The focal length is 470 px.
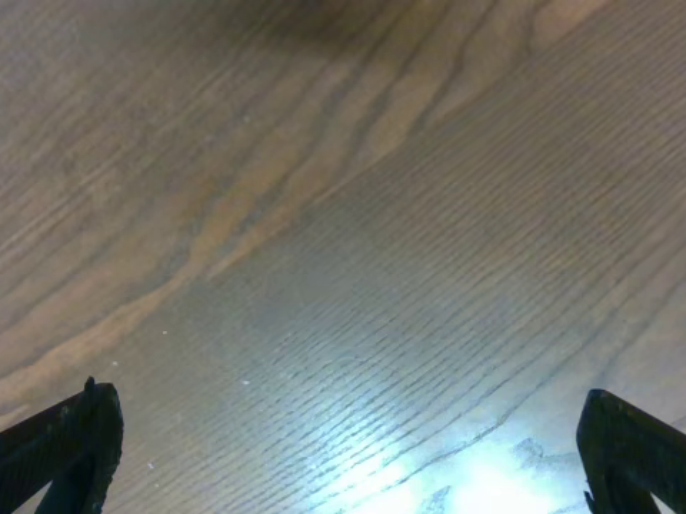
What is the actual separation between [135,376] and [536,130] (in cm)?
27.2

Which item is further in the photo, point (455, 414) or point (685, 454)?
point (455, 414)

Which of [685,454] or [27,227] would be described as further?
[27,227]

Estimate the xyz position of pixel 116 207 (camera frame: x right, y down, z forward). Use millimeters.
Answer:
(-131, -29, 269)

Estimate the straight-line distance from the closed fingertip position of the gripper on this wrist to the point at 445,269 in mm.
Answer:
178

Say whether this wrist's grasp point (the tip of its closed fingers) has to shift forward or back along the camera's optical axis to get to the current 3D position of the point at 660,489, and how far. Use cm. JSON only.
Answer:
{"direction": "back", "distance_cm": 2.4}

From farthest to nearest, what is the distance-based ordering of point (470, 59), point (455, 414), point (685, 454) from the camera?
point (455, 414) → point (470, 59) → point (685, 454)

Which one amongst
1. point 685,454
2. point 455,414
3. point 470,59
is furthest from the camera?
point 455,414

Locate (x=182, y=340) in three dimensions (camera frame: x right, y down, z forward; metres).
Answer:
(-0.095, 0.049, 0.276)

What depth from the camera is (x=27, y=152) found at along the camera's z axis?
26.9cm

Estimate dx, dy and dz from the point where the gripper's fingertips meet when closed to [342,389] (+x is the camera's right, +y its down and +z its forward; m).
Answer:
(-0.001, 0.043, 0.178)

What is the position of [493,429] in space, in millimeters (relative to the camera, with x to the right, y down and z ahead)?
(88, 101, 270)

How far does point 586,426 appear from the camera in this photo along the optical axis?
93 millimetres

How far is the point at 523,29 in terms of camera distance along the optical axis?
24.4 centimetres

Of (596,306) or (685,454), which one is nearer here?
(685,454)

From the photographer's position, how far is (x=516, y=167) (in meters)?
0.25

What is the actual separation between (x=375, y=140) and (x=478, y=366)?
141 millimetres

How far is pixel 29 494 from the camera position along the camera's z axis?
71mm

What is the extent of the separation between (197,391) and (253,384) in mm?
34

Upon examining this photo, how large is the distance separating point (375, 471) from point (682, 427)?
7.08 inches

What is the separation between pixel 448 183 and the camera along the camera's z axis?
0.840 ft

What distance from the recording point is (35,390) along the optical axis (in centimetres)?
28.5

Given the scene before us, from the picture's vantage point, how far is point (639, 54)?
0.794 feet

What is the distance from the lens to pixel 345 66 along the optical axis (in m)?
0.25

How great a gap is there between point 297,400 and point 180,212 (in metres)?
0.13

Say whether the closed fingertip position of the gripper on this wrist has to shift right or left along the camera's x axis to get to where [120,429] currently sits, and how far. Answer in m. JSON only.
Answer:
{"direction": "left", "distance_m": 0.048}

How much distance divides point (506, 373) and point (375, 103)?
17.0 cm
